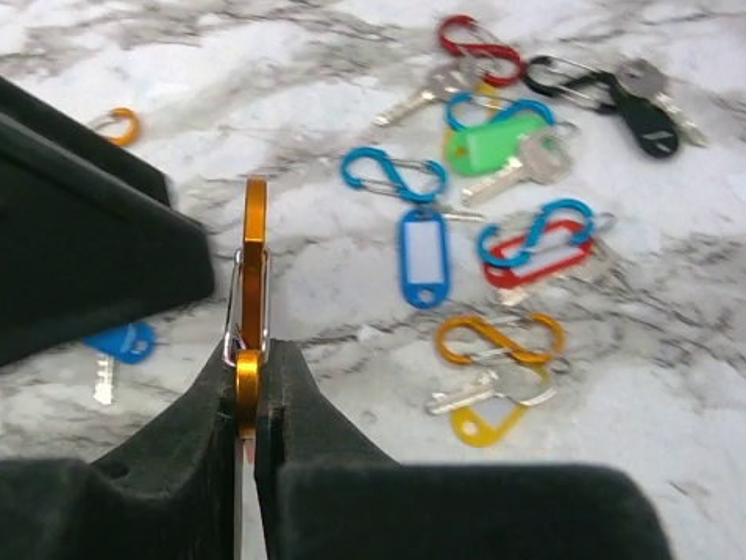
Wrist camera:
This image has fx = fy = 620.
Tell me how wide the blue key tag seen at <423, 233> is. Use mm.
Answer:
21 millimeters, roughly.
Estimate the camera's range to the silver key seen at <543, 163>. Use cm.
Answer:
Its depth is about 28 centimeters.
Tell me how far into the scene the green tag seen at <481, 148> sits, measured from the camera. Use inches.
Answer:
About 11 inches.
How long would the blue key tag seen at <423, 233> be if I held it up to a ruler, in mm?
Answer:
I make the blue key tag seen at <423, 233> about 48 millimeters.
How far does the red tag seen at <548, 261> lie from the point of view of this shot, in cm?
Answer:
27 centimeters from the camera.
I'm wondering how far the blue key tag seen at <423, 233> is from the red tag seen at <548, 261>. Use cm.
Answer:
6 centimeters
